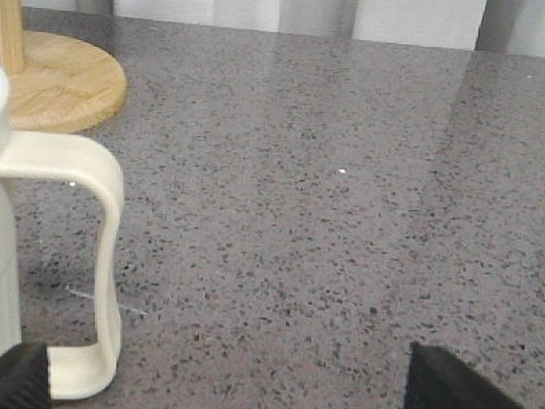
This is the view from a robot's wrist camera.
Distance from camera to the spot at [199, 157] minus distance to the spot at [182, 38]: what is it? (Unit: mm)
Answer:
-145 millimeters
